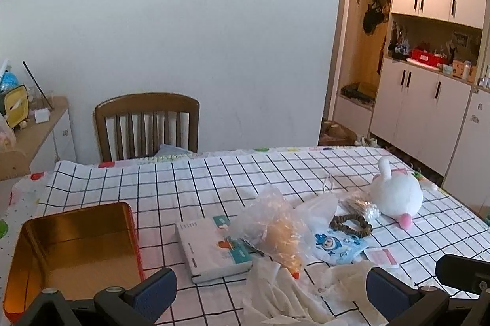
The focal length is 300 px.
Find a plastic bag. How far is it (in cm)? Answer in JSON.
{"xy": [269, 224], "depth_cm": 42.6}
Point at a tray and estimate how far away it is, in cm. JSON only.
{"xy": [78, 253], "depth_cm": 38.4}
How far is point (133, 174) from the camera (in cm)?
59.5
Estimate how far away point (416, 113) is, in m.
2.31
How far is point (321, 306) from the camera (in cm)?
35.9
